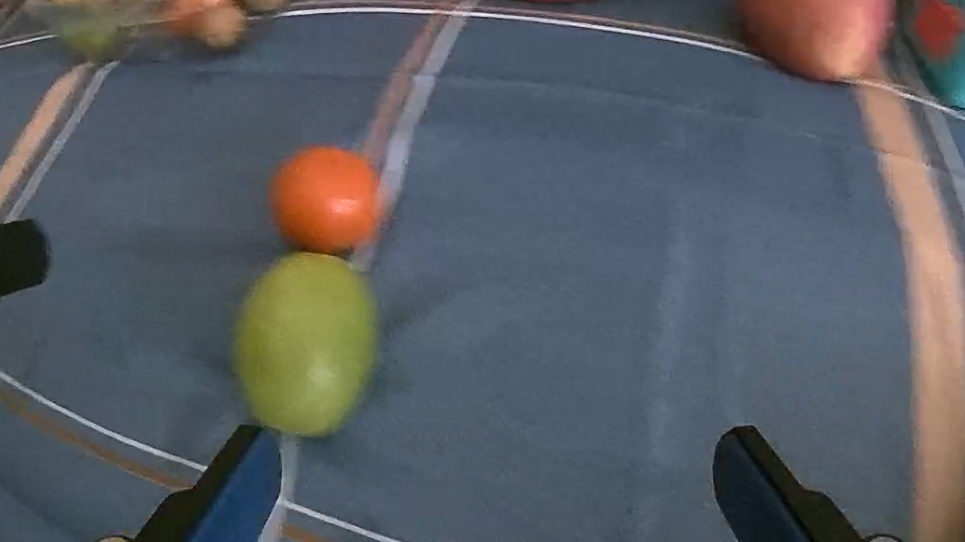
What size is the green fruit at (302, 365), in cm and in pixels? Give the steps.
True size ≈ 5.0 cm
Edge pixels: (294, 434), (316, 253)
Size in the image = √((316 - 294)² + (434 - 253)²) = 182 px
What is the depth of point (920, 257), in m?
0.171
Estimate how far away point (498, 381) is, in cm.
16.4
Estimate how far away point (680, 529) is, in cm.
13.9
